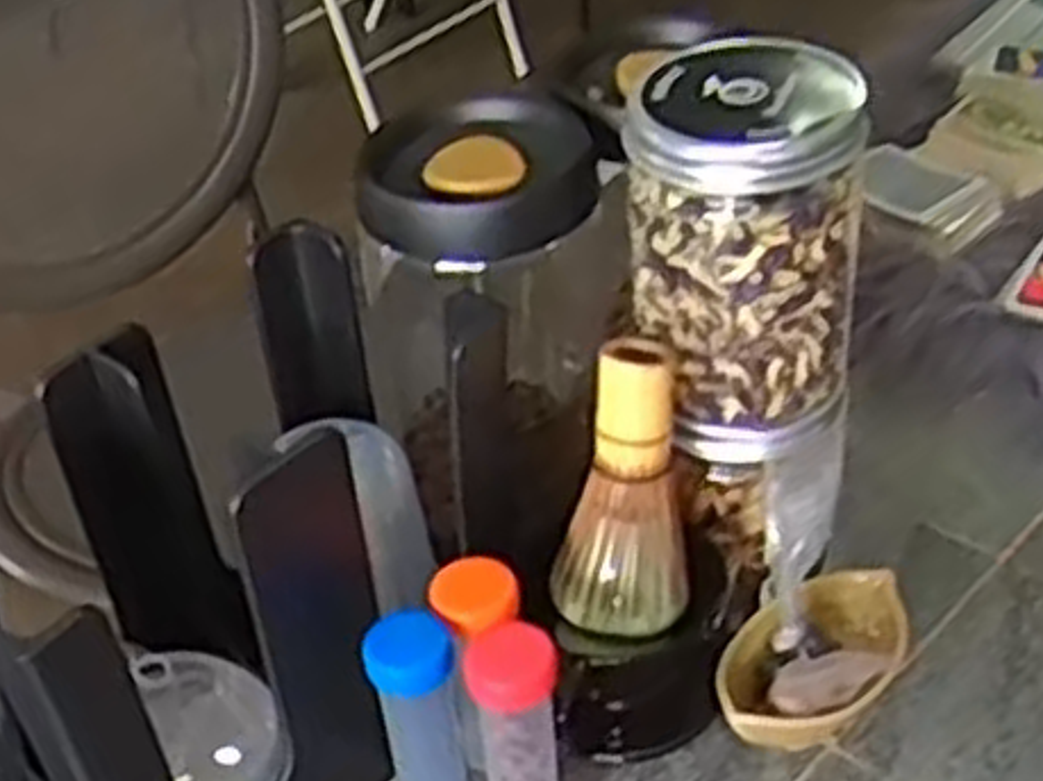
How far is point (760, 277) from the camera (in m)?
0.558
